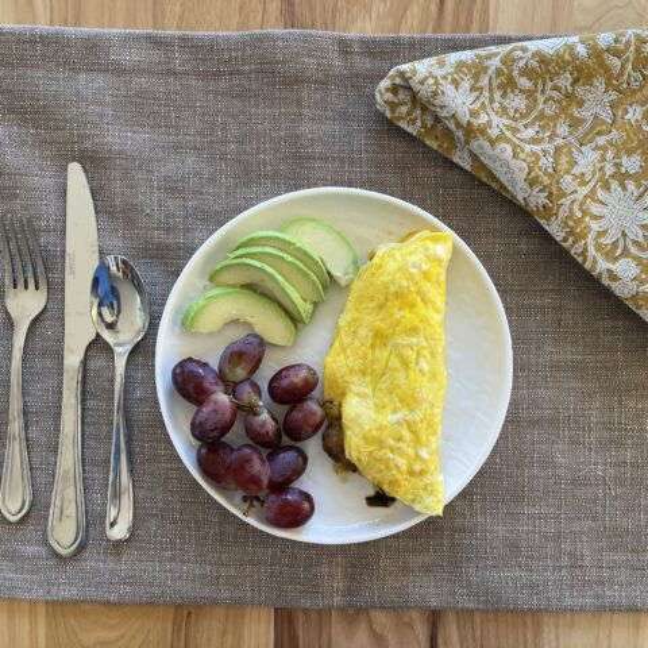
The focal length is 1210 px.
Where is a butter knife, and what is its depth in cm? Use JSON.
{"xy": [74, 365], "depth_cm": 72.1}
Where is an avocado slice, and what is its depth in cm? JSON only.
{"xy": [240, 311], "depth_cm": 69.2}
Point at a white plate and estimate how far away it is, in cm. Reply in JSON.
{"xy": [312, 344], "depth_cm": 71.4}
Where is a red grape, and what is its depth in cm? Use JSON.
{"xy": [196, 380], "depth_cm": 68.4}
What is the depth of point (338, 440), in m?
0.69
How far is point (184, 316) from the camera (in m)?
0.70
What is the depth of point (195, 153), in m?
0.74
